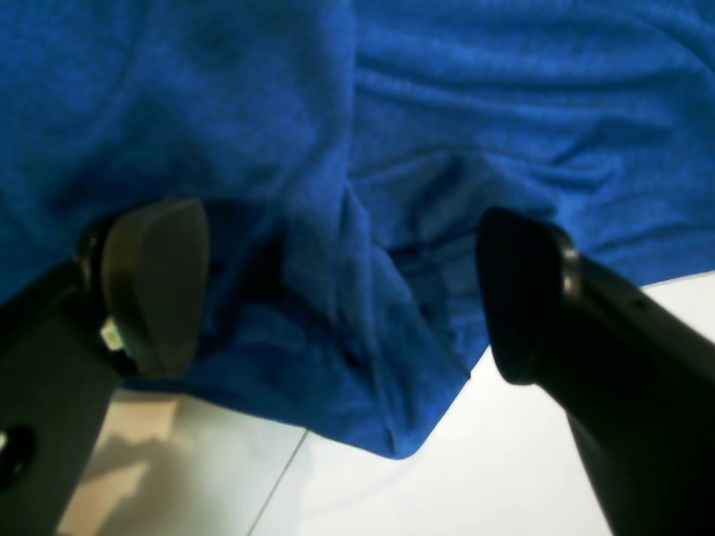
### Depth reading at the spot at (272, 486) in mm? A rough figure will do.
192

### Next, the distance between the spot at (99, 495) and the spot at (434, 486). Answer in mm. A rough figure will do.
160

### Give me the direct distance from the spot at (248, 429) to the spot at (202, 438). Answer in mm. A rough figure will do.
21

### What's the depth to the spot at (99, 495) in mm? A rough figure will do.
178

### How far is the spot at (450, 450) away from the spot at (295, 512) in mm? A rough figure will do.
82

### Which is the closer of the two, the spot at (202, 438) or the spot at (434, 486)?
spot at (202, 438)

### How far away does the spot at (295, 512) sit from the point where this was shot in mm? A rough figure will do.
198

